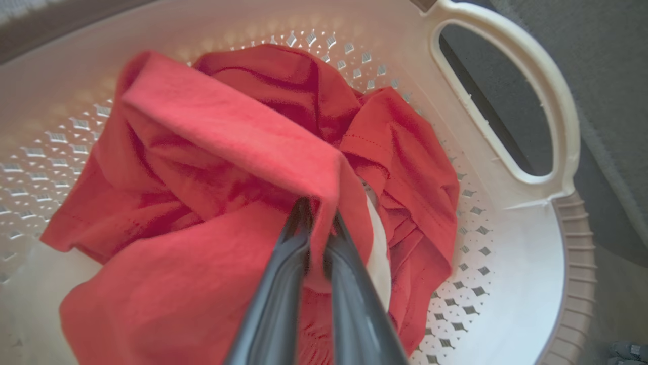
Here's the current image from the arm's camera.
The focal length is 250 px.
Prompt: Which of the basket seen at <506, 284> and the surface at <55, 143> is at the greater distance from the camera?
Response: the basket seen at <506, 284>

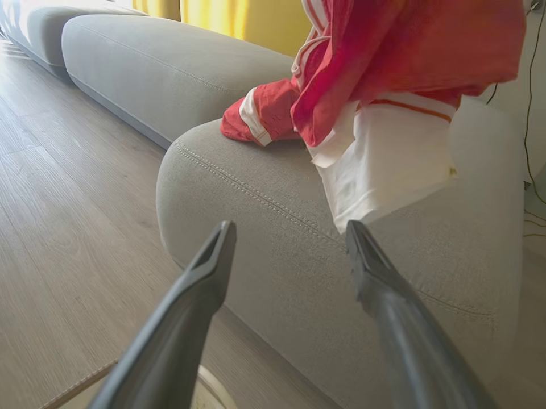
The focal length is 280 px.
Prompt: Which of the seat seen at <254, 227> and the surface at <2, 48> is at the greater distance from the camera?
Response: the surface at <2, 48>

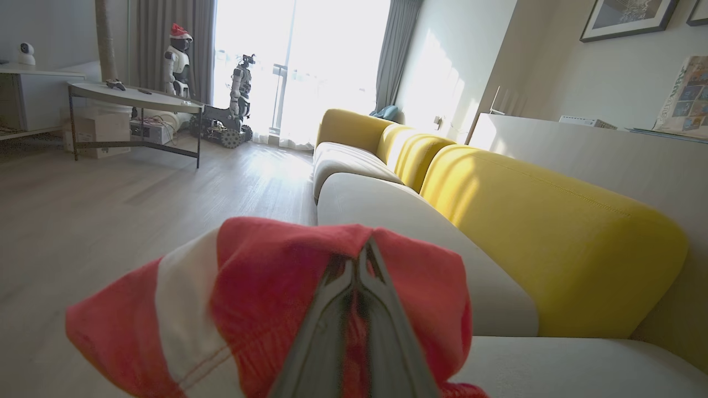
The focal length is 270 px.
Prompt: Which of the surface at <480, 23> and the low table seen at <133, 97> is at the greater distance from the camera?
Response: the surface at <480, 23>

